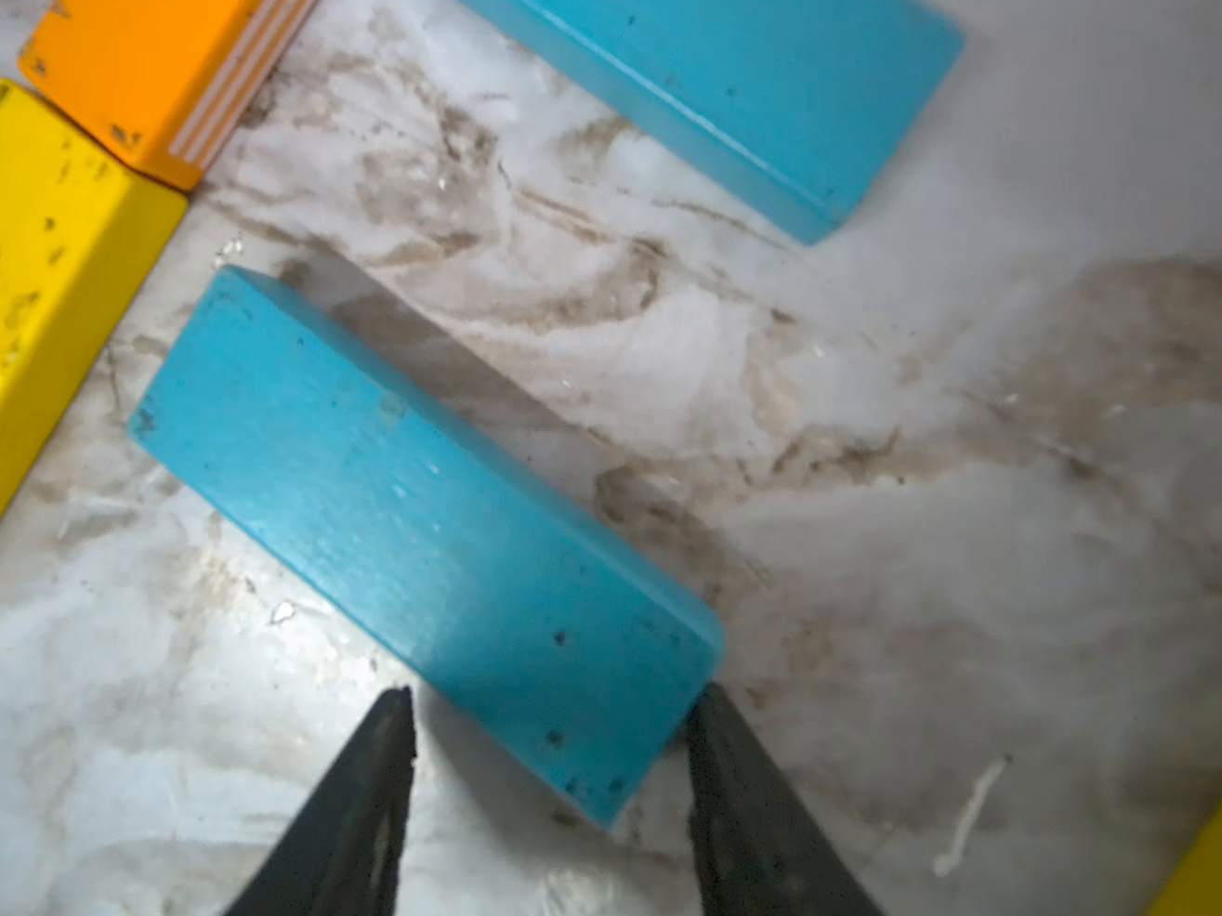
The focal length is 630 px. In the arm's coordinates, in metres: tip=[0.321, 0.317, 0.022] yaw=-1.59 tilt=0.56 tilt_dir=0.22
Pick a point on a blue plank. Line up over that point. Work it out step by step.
Blue plank: pixel (493, 586)
Spot straight below the gripper: (556, 724)
Error right in the picture ~ -0.007 m
Error up in the picture ~ 0.022 m
Picture right, in the arm's axes = (cos(yaw), sin(yaw)) = (cos(-1.59), sin(-1.59)) = (-0.019, -1.000)
Picture up, in the arm's axes = (-sin(yaw), cos(yaw)) = (1.000, -0.019)
Move = error right * picture right + error up * picture up = -0.007 * (-0.019, -1.000) + 0.022 * (1.000, -0.019) = (0.022, 0.007) m
New position = tip + move = (0.321, 0.317) + (0.022, 0.007) = (0.343, 0.324) m
Length of the move = sqrt(0.022**2 + 0.007**2) = 0.023 m
Already lined up (within 0.02 m)? 0.023 >= 0.02, so no
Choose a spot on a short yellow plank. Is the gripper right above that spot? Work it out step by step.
Short yellow plank: pixel (41, 229)
Spot straight below the gripper: (556, 724)
Error right in the picture ~ -0.079 m
Error up in the picture ~ 0.070 m
Picture right, in the arm's axes = (cos(yaw), sin(yaw)) = (cos(-1.59), sin(-1.59)) = (-0.019, -1.000)
Picture up, in the arm's axes = (-sin(yaw), cos(yaw)) = (1.000, -0.019)
Move = error right * picture right + error up * picture up = -0.079 * (-0.019, -1.000) + 0.070 * (1.000, -0.019) = (0.072, 0.078) m
New position = tip + move = (0.321, 0.317) + (0.072, 0.078) = (0.393, 0.395) m
Length of the move = sqrt(0.072**2 + 0.078**2) = 0.106 m
Lined up (within 0.02 m)? 0.106 >= 0.02, so no
